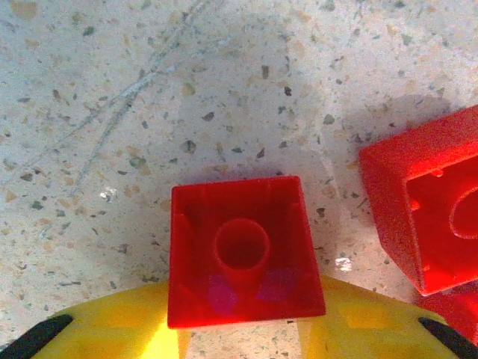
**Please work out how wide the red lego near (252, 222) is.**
3.2 cm

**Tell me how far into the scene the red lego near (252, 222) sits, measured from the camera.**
Maybe 6.5 cm.

